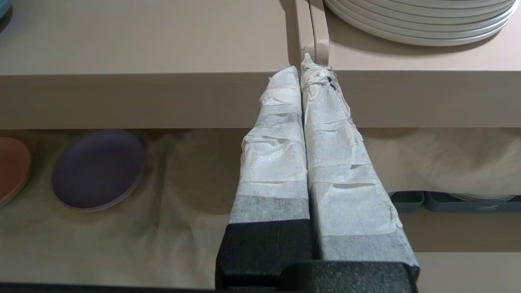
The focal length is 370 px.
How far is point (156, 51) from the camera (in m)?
0.396
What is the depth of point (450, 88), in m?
0.385
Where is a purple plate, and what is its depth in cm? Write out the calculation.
Pixel: (98, 172)
Opposite edges: (54, 170), (143, 170)
Apparent span = 143 - 54 = 89 px
Actual span ~ 18.5 cm
Distance = focal length * actual span / apparent span = 370 * 18.5 / 89 = 76.9 cm
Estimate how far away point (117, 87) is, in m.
0.382
